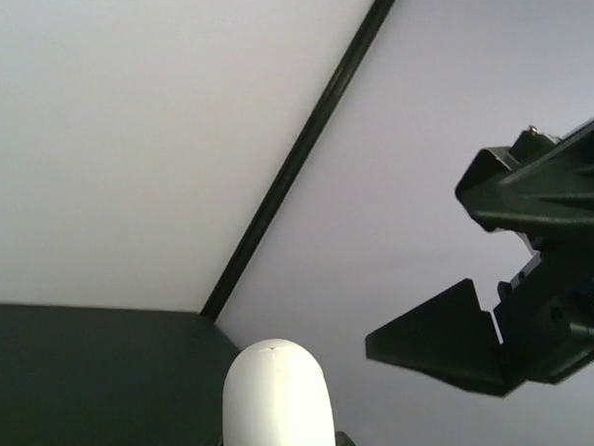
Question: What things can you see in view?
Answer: Rounded white object, black gripper parts, black bar, pale walls, dark surface

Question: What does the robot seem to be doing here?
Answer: Possibly holding or approaching a white object

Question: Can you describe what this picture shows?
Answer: A smooth white object with a rounded top sits at the bottom of the view, with black gripper parts at the right and pale walls, a black bar and a dark surface behind.

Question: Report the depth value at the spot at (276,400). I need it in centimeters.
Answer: 8.7

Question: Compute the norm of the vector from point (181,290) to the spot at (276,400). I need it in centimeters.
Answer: 82.2

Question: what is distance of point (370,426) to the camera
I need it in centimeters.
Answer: 72.4

